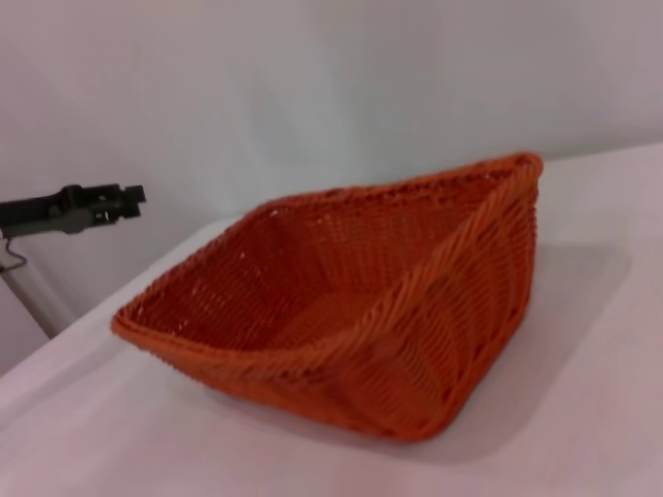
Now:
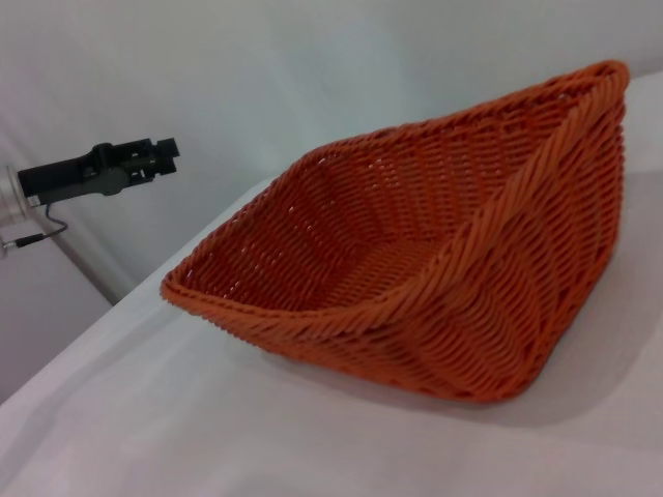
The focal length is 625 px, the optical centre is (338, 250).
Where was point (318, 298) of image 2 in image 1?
[263, 340]
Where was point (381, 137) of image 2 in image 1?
[331, 196]
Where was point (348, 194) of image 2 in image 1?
[297, 244]
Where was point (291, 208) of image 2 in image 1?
[242, 254]
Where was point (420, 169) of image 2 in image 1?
[364, 227]
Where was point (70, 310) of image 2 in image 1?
[3, 338]
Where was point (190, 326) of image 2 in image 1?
[134, 361]
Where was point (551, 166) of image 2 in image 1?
[471, 239]
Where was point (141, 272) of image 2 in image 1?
[81, 304]
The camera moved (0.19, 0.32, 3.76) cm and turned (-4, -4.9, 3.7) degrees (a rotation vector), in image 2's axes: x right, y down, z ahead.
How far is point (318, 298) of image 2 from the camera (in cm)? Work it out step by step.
Same point in image 1: (263, 340)
Lens distortion: small
With the camera's turn undone = (263, 340) rotated by (4, 4.9, -3.7) degrees = (322, 298)
Shift in x = 322 - 318 = 4 px, too small to triangulate
Depth by eye ≈ 46.5 cm
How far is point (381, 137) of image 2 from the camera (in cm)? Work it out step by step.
Same point in image 1: (331, 196)
Lens distortion: small
With the camera's turn undone = (331, 196) rotated by (4, 4.9, -3.7) degrees = (380, 150)
Shift in y = 150 - 137 = 13 px
Pixels from centre = 150 - 250 = -100 px
Depth = (focal length · move down - pixels from centre · move ahead) / shift = (625 · 0.32 - (-100) · 3.76) / 13 = (200 - (-376)) / 13 = 576 / 13 = 44.3 cm
